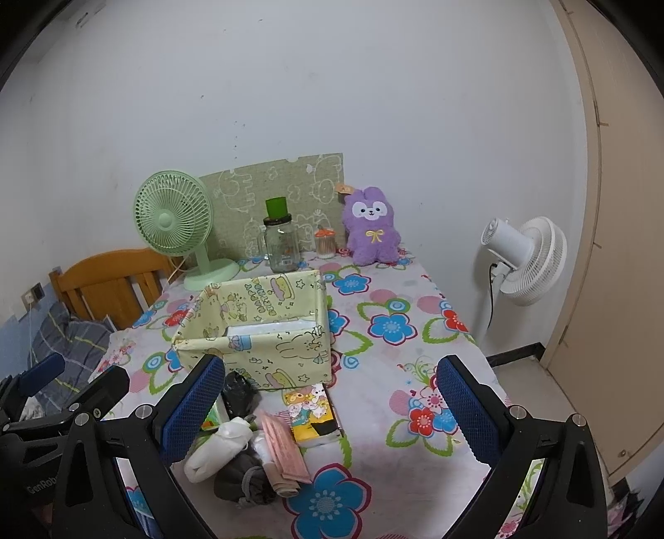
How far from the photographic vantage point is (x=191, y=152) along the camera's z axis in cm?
61.8

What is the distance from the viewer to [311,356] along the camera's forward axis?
0.29 m

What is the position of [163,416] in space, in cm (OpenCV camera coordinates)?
(-5.4, 4.3, 6.2)

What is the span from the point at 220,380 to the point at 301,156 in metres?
0.68

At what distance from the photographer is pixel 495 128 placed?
1.926 ft

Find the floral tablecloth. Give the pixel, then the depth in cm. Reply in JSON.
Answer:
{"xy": [415, 332], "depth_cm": 39.5}

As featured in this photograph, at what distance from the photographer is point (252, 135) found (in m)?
0.61

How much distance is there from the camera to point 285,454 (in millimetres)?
214

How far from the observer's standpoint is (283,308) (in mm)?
426

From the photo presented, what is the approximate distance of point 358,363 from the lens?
351 millimetres

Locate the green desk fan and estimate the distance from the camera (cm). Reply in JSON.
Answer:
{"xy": [174, 224], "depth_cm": 49.4}

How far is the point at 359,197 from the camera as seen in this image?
0.67 meters

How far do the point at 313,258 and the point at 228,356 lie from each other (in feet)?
1.53

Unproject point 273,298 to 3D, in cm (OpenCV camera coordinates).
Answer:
(-9.4, 2.3, 41.9)

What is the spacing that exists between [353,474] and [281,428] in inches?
3.66

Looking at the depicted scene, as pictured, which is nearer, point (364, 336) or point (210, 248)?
point (364, 336)

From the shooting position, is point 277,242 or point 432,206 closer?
point 277,242

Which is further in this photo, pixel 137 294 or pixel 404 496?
pixel 137 294

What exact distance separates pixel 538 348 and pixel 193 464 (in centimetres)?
159.7
